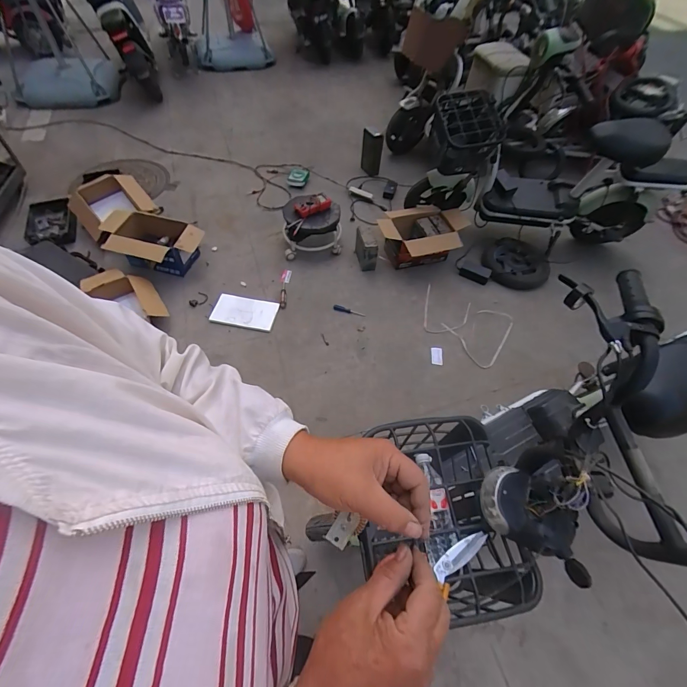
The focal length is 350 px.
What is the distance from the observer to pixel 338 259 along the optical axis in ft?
6.615

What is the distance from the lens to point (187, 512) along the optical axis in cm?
20.3

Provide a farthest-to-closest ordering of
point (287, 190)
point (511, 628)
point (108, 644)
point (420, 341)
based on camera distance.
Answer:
point (287, 190) > point (420, 341) > point (511, 628) > point (108, 644)

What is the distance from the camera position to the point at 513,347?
5.916 feet

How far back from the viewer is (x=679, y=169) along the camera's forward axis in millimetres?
1886

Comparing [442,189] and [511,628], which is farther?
[442,189]

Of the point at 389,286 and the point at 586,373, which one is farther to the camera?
the point at 389,286

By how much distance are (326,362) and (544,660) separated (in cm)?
124.6

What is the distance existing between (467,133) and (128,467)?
2022 mm

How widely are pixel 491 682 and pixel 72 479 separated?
1.395 metres

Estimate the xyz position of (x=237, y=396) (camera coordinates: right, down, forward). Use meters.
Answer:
(-0.101, 0.051, 0.333)

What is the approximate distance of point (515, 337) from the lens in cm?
183.1

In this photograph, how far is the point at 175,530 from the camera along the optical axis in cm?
19.3

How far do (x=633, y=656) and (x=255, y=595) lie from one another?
1493mm

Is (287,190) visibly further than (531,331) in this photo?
Yes

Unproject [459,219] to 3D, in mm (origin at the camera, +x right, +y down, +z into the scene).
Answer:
(676, -724, 2028)

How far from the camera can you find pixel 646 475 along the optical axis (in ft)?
1.530

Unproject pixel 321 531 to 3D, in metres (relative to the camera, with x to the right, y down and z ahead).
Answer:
(-0.061, 0.526, 0.974)

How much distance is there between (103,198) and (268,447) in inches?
94.77

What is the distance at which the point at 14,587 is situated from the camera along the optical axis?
0.135 metres

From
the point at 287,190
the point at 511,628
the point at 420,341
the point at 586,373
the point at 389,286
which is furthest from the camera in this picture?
the point at 287,190

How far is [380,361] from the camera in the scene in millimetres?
1622

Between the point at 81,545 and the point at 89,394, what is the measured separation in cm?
7.6
